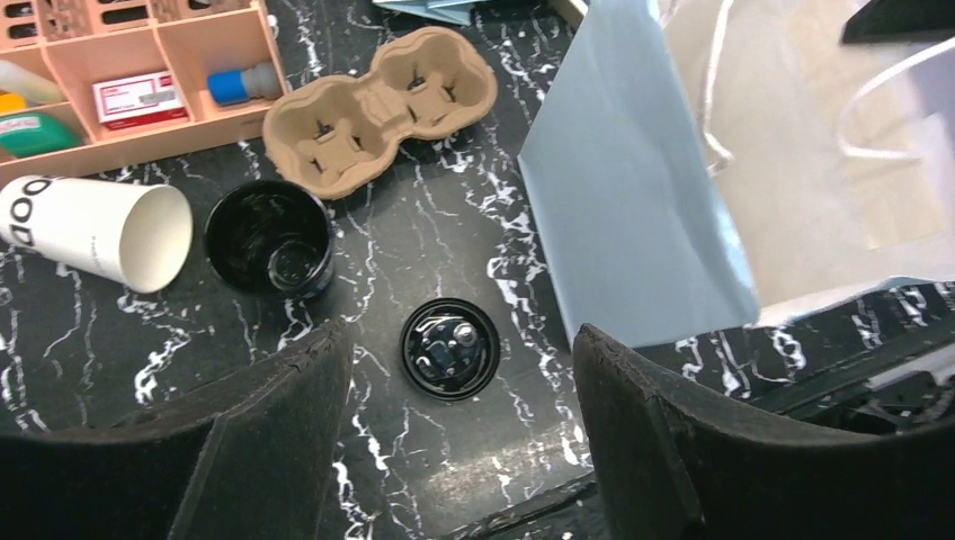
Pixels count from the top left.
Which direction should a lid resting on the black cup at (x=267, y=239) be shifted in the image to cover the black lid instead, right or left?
right
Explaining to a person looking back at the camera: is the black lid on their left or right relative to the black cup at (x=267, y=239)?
left
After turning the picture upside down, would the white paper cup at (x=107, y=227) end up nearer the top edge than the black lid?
no
